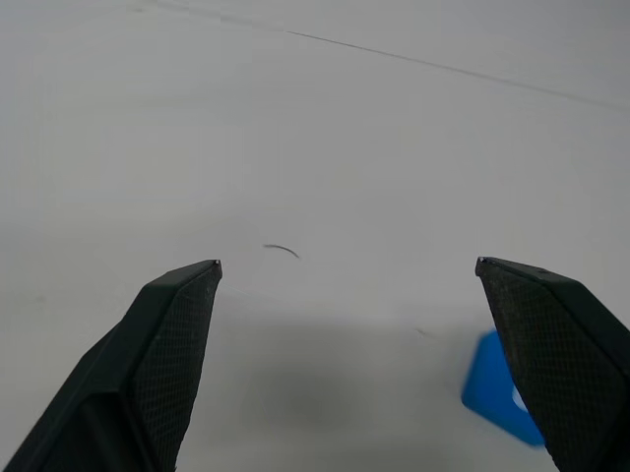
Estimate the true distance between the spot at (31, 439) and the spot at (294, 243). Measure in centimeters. Roughly 12.1 cm.
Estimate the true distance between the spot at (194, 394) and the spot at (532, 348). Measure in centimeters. Roughly 7.1 cm.
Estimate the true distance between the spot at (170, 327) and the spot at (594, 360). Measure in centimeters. Roughly 7.2 cm.
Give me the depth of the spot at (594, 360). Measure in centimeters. Roughly 6.3 cm.
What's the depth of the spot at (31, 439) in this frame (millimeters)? Roughly 54 mm.
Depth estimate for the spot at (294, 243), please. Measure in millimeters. Roughly 168 mm.
